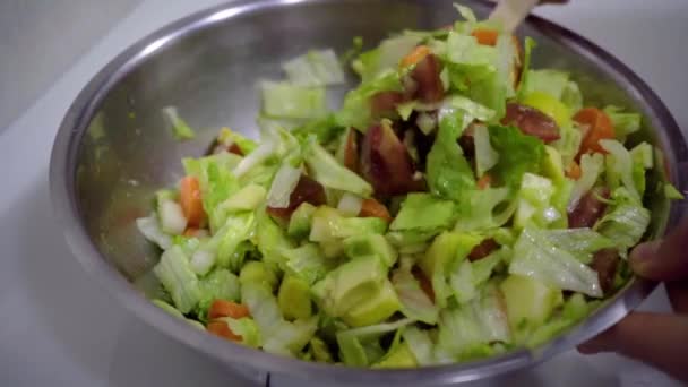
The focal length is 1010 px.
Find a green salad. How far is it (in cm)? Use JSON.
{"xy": [409, 206], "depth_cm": 47.9}
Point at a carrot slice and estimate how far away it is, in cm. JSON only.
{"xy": [191, 201], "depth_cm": 52.6}
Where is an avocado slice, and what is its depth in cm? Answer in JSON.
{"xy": [350, 285], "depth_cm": 45.0}
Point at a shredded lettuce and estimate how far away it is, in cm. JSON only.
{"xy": [552, 264], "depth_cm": 45.8}
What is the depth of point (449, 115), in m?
0.485
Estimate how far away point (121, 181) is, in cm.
52.2
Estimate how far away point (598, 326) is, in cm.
41.2
